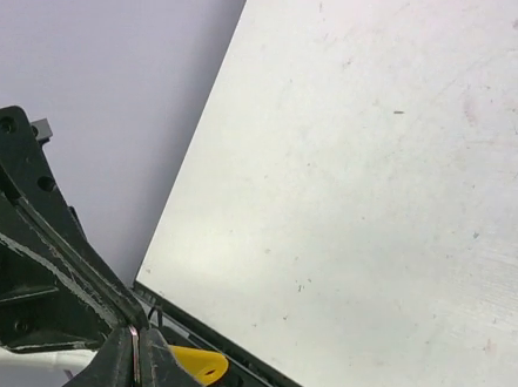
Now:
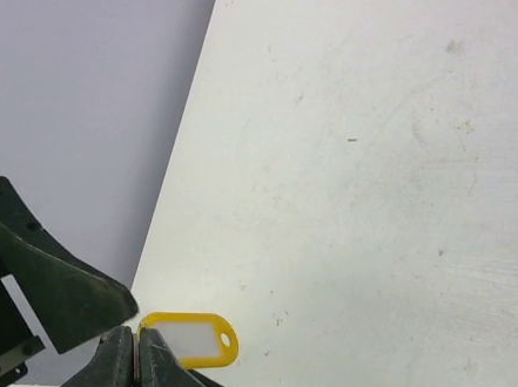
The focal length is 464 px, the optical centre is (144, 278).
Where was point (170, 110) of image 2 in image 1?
[207, 62]
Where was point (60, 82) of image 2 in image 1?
[98, 22]
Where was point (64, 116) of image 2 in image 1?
[99, 59]
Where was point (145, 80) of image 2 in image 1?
[184, 27]
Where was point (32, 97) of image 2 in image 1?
[68, 36]
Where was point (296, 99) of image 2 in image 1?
[344, 63]
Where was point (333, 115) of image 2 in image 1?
[381, 84]
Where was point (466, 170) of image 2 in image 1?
[515, 155]
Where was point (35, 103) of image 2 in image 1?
[71, 43]
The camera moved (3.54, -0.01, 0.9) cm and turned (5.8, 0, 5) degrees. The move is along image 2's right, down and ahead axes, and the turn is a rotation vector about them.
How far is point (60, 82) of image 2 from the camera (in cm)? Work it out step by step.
In image 1: (98, 22)
Lens distortion: small
Corrected for the turn = (98, 22) rotated by (-5.8, 0, -5) degrees = (81, 85)
Disparity in x = 81 - 60 = 21 px
Pixels from centre = 81 - 144 = -63 px
Depth = (focal length * move right - pixels from centre * move ahead) / disparity = (464 * 3.54 - (-63) * 0.9) / 21 = (1642.56 - (-56.7)) / 21 = 1699.26 / 21 = 80.9 cm
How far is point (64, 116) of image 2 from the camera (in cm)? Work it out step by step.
In image 1: (99, 59)
Lens distortion: small
Corrected for the turn = (99, 59) rotated by (-5.8, 0, -5) degrees = (85, 118)
Disparity in x = 85 - 64 = 21 px
Pixels from centre = 85 - 144 = -59 px
Depth = (focal length * move right - pixels from centre * move ahead) / disparity = (464 * 3.54 - (-59) * 0.9) / 21 = (1642.56 - (-53.1)) / 21 = 1695.66 / 21 = 80.7 cm
